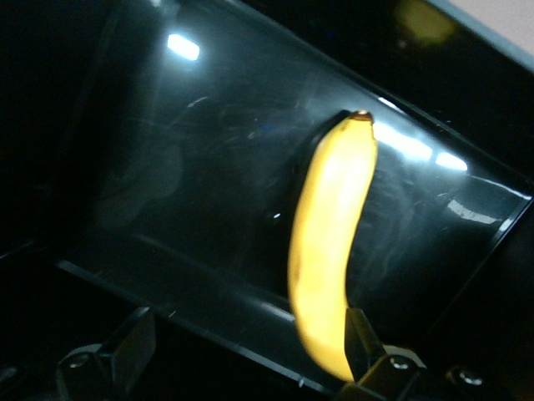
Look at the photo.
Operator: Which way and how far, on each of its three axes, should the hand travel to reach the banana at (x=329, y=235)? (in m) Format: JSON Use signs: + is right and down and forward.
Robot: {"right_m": 0.045, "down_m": -0.042, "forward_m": 0.027}
